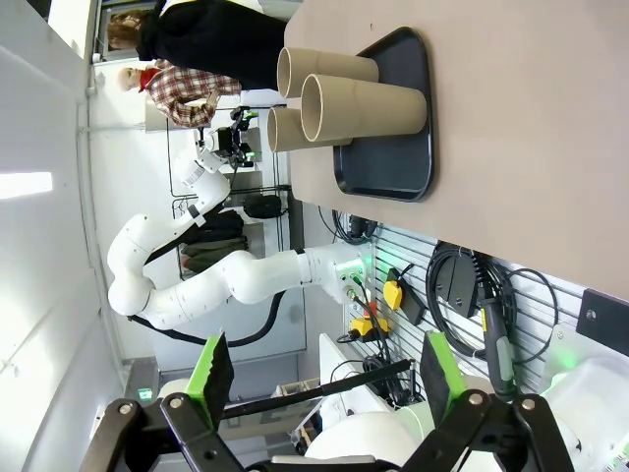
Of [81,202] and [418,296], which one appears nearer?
[418,296]

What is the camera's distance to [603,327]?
13.22 inches

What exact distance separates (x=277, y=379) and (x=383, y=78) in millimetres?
4855

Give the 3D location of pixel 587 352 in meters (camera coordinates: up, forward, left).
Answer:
(-0.146, 0.363, -0.365)

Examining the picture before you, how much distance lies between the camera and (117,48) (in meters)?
1.69

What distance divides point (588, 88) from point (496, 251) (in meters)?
0.21

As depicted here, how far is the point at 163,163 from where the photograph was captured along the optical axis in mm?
3857

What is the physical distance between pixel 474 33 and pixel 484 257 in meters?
0.36

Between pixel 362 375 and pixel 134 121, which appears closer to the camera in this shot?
pixel 362 375

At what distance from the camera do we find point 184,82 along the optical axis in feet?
6.50

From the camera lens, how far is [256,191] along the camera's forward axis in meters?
4.29

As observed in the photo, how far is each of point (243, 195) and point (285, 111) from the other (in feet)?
12.16

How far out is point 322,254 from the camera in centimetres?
99.1

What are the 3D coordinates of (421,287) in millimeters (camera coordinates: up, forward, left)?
(-99, 773, -236)

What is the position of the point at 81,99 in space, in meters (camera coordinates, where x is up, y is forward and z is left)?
(1.653, 3.201, 2.702)

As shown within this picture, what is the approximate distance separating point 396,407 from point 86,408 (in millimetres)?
3143

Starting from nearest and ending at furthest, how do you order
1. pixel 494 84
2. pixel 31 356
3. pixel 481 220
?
pixel 494 84 < pixel 481 220 < pixel 31 356

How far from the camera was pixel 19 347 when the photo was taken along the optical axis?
172.0cm

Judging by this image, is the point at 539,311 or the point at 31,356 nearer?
the point at 539,311

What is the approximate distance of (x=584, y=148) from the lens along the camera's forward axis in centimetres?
24.1

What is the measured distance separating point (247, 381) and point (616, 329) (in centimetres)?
489.9

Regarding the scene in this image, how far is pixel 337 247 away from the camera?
1012mm

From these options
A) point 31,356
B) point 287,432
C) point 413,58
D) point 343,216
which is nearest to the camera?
point 413,58
